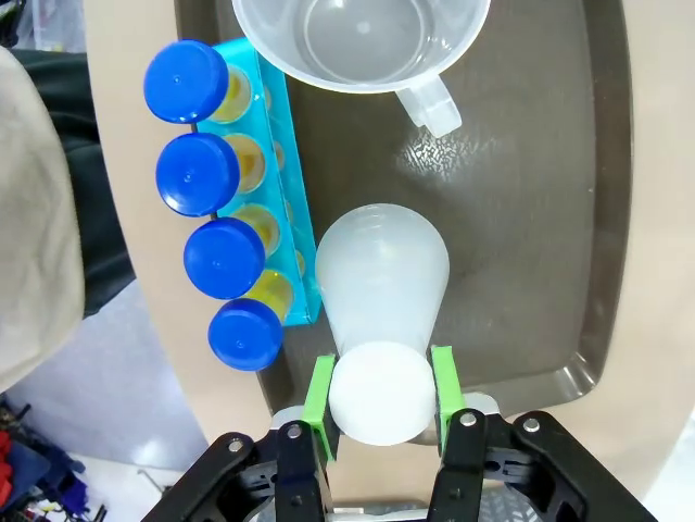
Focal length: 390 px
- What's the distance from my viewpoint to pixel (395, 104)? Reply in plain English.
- The depth is 235 mm.
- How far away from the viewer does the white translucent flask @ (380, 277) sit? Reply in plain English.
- 176 mm, roughly.
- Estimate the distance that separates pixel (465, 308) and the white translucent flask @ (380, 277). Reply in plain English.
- That's roughly 140 mm.
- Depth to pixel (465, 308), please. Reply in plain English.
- Its depth is about 292 mm.
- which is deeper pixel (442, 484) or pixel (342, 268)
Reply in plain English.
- Pixel (342, 268) is the more distant one.
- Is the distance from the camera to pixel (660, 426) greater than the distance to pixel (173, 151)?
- Yep
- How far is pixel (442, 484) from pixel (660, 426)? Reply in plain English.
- roughly 497 mm
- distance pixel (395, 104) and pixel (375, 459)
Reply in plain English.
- Best guess: 330 mm.
